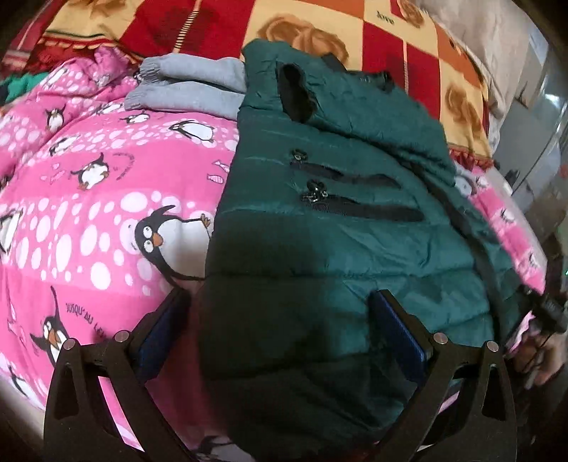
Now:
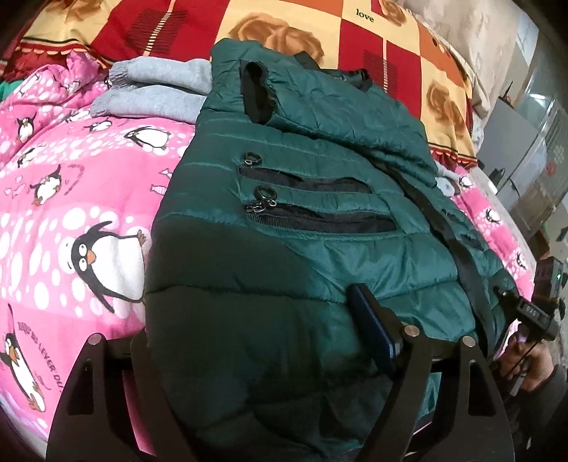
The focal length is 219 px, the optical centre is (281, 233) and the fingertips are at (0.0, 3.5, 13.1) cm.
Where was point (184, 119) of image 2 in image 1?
[223, 115]
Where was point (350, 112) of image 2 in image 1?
[378, 114]
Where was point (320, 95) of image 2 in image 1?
[350, 97]
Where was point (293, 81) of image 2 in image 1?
[326, 83]
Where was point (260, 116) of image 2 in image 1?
[299, 115]
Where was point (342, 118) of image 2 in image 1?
[371, 119]
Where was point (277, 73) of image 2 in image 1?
[312, 76]
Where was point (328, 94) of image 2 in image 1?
[357, 97]
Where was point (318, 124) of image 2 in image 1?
[352, 125]
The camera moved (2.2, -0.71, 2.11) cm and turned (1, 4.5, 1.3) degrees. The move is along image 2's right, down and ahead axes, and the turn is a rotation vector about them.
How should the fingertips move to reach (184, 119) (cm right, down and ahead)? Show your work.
Same point in image 1: (223, 115)
Lens distortion: too large to triangulate
Depth by eye ~ 23.0 cm
Right of the camera ~ -12.3 cm
Down from the camera ~ -14.2 cm
Offset = (right, down, depth) - fingertips = (-12.3, -14.2, 23.0) - (0.0, 3.5, 13.1) = (-12.3, -17.7, 9.9) cm
Between the fingers? no
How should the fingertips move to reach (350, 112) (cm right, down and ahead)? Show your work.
Same point in image 1: (378, 114)
Lens distortion: too large to triangulate
Depth by eye ~ 24.6 cm
Right of the camera ~ 9.1 cm
Down from the camera ~ -15.8 cm
Offset = (right, down, depth) - fingertips = (9.1, -15.8, 24.6) - (0.0, 3.5, 13.1) = (9.1, -19.3, 11.5) cm
Between the fingers? no
